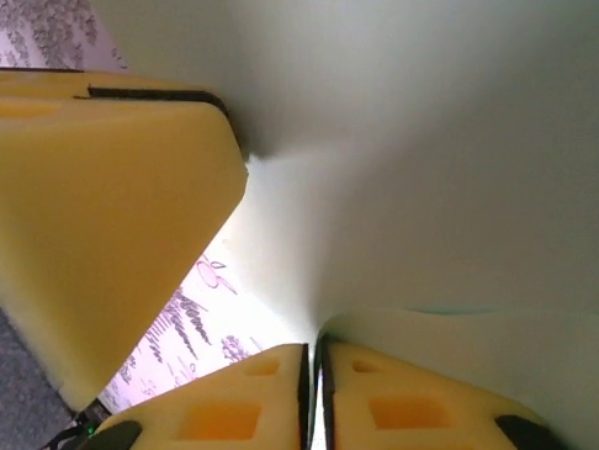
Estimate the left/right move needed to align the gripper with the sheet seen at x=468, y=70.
Right 1.5 centimeters.
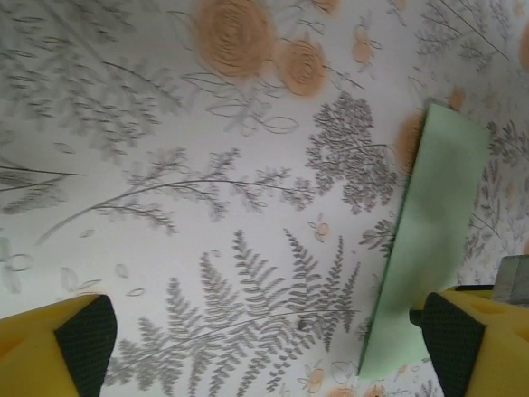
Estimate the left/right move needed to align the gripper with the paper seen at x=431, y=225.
Right 12.6 centimeters.
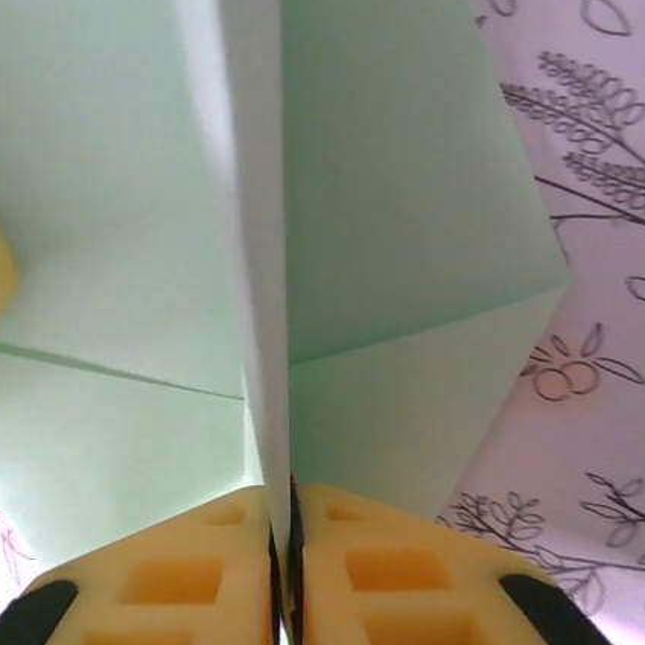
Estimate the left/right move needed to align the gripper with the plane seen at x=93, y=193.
Left 3.6 centimeters.
